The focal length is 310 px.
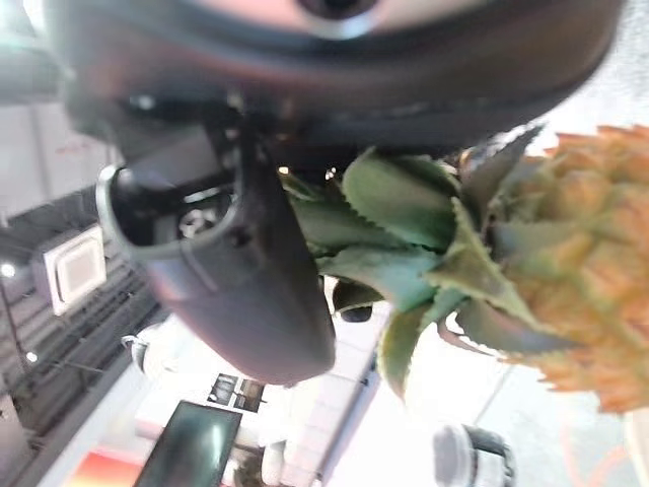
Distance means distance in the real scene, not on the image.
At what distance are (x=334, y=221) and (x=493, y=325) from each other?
5.0 centimetres

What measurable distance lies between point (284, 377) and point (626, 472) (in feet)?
0.836

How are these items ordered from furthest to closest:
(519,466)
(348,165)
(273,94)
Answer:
(519,466)
(348,165)
(273,94)

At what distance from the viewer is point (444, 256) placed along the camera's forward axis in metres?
0.078

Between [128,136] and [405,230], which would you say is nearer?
[128,136]

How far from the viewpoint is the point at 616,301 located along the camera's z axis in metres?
0.074

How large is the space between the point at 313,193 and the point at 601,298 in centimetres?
7.7

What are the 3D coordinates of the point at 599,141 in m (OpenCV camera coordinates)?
(0.086, -0.035, 0.092)

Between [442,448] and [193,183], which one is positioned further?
[442,448]

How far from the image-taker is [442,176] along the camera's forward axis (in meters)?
0.074

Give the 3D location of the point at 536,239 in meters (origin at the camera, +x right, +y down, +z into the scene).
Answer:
(0.054, -0.003, 0.075)

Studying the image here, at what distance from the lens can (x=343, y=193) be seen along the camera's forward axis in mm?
76

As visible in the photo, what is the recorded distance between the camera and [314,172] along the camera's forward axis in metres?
0.077

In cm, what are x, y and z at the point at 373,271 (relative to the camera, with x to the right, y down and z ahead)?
(1.4, 0.5, 8.2)

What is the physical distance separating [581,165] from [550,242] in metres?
0.031

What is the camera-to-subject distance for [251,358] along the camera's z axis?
0.071 m

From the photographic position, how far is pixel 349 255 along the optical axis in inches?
3.26

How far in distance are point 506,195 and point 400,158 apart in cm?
3.4

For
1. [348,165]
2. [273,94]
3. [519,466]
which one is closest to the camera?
[273,94]

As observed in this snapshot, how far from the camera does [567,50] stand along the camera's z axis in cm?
4.5

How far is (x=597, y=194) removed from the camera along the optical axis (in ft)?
0.254

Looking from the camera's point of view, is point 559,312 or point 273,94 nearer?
point 273,94
